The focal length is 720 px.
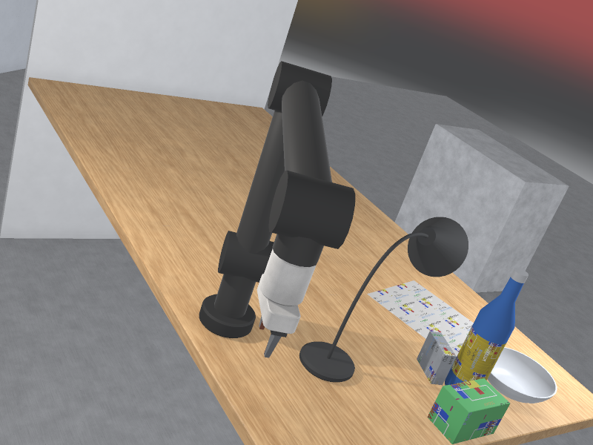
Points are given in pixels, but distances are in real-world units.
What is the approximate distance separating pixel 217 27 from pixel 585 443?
2047 millimetres

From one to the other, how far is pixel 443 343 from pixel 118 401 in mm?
1037

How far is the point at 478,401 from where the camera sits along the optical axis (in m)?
1.382

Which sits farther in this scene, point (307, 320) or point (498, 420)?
point (307, 320)

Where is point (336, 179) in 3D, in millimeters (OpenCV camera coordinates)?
(138, -148, 2470)

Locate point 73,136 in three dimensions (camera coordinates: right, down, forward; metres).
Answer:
(-0.647, -0.251, 2.097)

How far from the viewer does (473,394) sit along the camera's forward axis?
1.397 metres

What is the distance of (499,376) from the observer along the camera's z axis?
5.387 ft

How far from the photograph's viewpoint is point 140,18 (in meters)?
2.497

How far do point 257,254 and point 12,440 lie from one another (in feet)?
3.106

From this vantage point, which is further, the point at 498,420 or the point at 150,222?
the point at 150,222

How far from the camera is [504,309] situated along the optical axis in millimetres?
1444

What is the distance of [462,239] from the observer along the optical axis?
1568mm

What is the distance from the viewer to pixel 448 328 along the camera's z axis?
1.778 m

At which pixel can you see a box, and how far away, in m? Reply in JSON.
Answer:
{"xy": [436, 358], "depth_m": 1.529}

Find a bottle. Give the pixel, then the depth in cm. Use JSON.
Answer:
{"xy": [488, 334], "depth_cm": 145.7}

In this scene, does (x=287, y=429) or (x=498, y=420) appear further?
(x=498, y=420)

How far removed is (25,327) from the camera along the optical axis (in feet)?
7.430

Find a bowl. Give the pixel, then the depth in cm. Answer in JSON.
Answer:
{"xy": [522, 378], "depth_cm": 165.5}

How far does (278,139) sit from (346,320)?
38.9 centimetres
